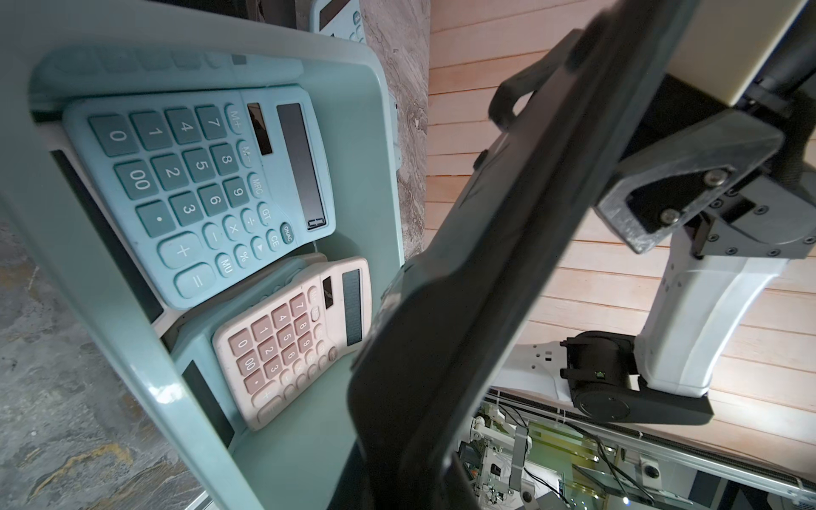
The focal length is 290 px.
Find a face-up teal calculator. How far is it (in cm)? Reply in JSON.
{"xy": [208, 168], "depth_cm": 18.4}
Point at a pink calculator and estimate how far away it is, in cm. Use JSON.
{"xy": [284, 341], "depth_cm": 24.1}
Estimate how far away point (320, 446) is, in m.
0.242
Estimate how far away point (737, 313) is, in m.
0.249
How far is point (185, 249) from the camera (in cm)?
17.8
